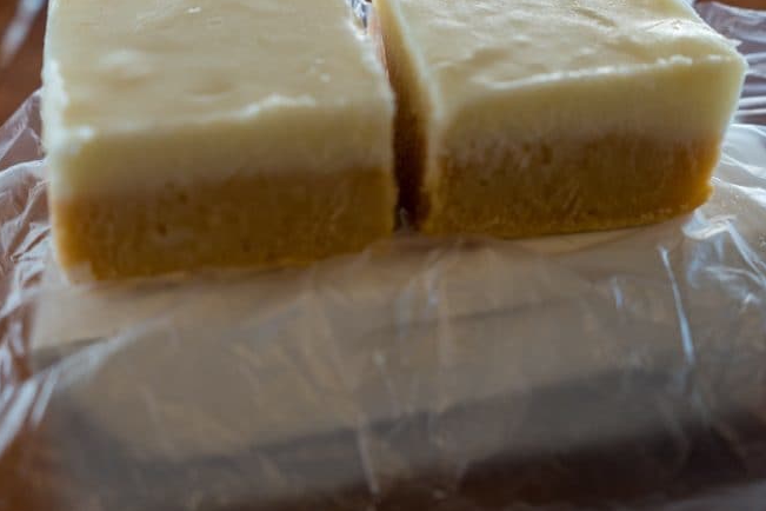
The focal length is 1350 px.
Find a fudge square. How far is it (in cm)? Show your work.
Location: (547, 88)
Edge pixels: (385, 48), (725, 128)
Span in the image = √((725 - 385)² + (128 - 48)²) = 349 px
True span ≈ 5.0 cm
Distance = focal length · true span / span in the image = 1350 · 5.0 / 349 = 19.3 cm
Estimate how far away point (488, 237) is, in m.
0.195
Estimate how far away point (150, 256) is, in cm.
18.7
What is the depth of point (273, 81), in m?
0.183
